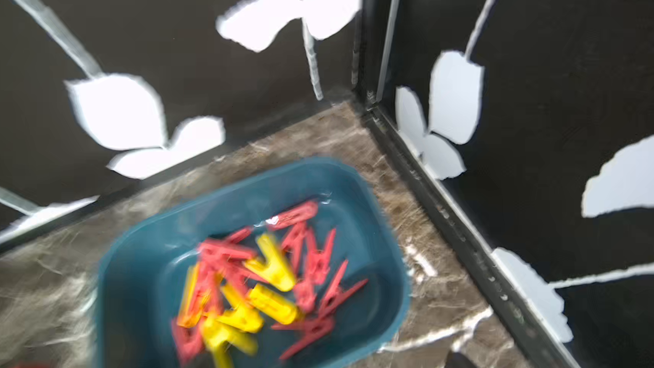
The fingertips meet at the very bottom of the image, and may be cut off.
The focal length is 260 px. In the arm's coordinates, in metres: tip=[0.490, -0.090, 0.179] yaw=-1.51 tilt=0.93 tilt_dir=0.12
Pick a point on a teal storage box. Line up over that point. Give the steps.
Teal storage box: pixel (129, 258)
Spot straight below the gripper: (336, 358)
Offset right in the image ≈ -0.192 m
Offset up in the image ≈ 0.074 m
Image right, in the arm's axes = (cos(yaw), sin(yaw)) = (cos(-1.51), sin(-1.51)) = (0.061, -0.998)
Image up, in the arm's axes = (-sin(yaw), cos(yaw)) = (0.998, 0.061)
Move = offset right × image right + offset up × image up = -0.192 × (0.061, -0.998) + 0.074 × (0.998, 0.061) = (0.062, 0.196) m
Goal = tip + move = (0.490, -0.090) + (0.062, 0.196) = (0.552, 0.106) m
Length of the move = √(0.062² + 0.196²) = 0.206 m
Already lined up (within 0.02 m)? 0.206 ≥ 0.02, so no
